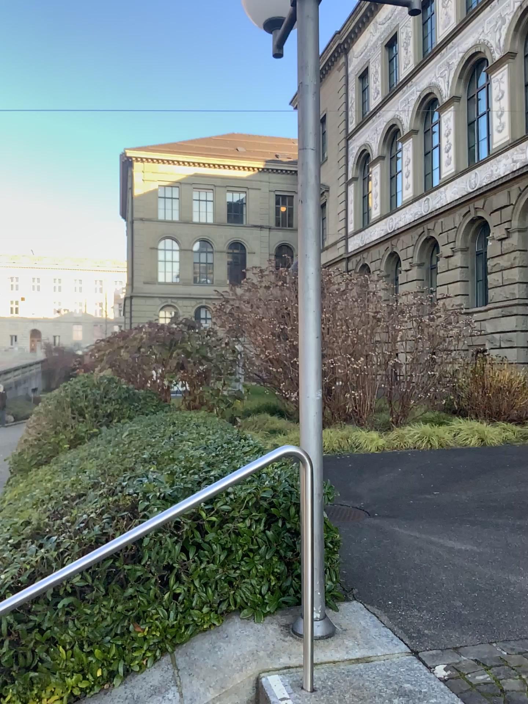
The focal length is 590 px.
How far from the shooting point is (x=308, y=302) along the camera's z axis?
287 centimetres

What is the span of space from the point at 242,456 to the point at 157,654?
1352mm

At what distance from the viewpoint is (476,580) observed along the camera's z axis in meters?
3.52

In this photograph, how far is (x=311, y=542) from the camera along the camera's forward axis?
7.84ft

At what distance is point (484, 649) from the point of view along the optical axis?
265 cm

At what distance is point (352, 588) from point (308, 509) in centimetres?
134

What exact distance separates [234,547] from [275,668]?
734mm

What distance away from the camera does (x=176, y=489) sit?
11.7 ft

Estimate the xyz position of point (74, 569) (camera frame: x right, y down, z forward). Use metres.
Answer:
(-0.73, 0.87, 2.29)

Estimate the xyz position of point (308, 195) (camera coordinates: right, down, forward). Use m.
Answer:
(0.21, -0.71, 2.80)

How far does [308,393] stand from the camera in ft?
9.37

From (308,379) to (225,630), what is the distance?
4.32 feet

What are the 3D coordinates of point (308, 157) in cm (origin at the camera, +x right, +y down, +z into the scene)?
(21, -88, 276)

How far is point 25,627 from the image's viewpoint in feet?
9.61

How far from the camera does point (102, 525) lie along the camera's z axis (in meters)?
3.27

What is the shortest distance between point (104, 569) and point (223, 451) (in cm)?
125

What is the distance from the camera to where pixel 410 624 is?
2926 millimetres
